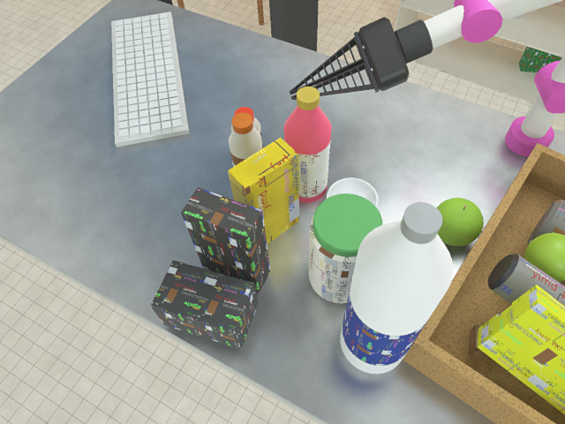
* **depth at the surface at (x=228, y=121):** 857mm.
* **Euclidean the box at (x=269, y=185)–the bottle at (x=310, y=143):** 87mm.
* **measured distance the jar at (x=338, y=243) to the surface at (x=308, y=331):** 165mm.
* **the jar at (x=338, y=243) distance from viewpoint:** 538mm.
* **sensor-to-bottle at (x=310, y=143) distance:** 635mm.
